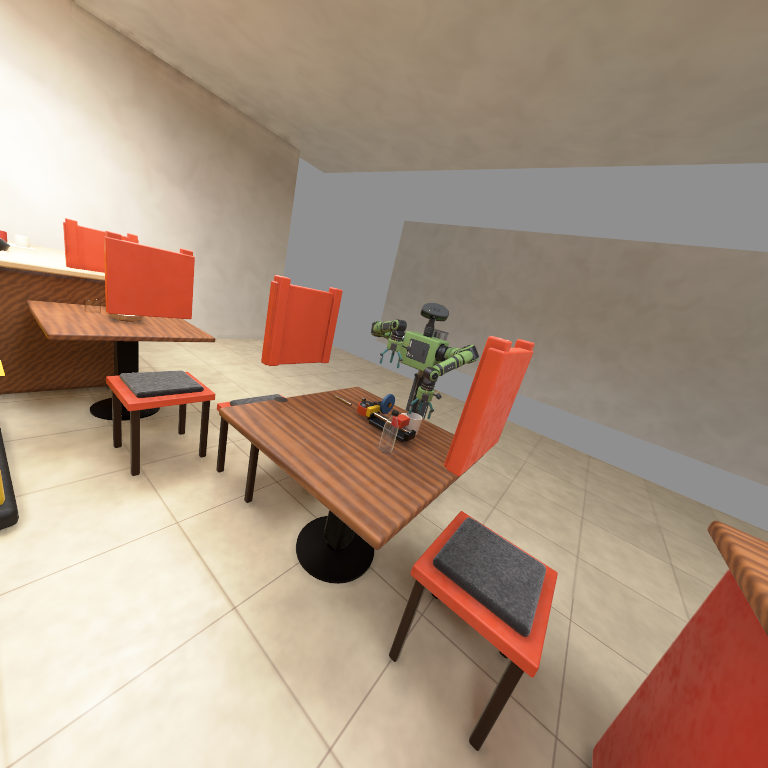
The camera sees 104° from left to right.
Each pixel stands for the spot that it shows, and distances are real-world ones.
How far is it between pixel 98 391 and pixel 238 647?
2605 millimetres

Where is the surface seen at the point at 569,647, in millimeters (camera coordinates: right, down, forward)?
(905, 1286, 1450)

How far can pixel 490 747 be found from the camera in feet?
3.422

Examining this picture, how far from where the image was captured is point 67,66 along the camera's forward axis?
2.954 metres

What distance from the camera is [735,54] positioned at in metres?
1.843

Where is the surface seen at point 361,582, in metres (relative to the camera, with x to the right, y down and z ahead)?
(-0.114, 1.008, 1.509)

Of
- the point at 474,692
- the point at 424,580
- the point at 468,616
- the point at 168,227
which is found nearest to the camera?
the point at 468,616

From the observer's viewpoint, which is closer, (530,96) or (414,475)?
(414,475)

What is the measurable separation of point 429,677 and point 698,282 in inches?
267.40

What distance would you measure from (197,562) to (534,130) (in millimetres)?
4476

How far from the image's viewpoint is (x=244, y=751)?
0.902 metres

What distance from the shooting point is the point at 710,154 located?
8.953 feet

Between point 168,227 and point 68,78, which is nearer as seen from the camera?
point 68,78

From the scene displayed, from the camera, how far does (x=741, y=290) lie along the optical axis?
4600mm

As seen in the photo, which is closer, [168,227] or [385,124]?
[385,124]

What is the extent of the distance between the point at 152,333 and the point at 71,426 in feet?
2.838

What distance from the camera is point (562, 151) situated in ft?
10.619

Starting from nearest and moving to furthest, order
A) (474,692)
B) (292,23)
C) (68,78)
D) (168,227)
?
1. (474,692)
2. (292,23)
3. (68,78)
4. (168,227)

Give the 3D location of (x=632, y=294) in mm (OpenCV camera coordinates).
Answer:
(4480, -1614, 5358)

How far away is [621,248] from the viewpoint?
538.6 cm

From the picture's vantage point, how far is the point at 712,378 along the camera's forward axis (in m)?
4.872

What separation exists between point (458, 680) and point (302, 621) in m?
0.683

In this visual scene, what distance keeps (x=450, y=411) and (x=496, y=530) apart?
7.669ft
